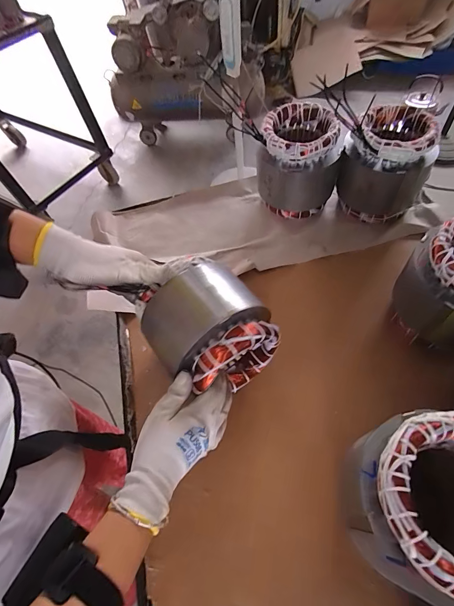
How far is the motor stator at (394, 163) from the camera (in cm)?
57.2
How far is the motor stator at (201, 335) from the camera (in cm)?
42.3
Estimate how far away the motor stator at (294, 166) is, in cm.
60.2
